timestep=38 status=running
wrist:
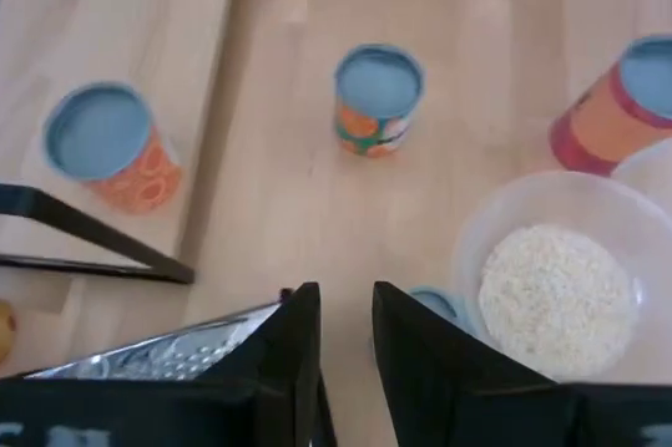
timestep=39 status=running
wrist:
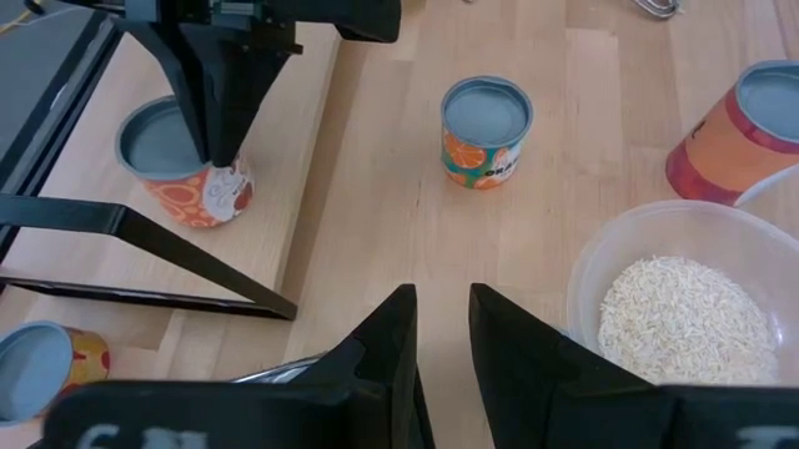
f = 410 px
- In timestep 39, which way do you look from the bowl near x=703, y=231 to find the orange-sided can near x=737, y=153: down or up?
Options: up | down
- up
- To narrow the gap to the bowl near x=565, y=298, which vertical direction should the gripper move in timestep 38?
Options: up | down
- down
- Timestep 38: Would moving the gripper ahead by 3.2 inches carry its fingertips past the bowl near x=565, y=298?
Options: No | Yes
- No
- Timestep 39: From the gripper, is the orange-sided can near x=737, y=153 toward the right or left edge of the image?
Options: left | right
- right
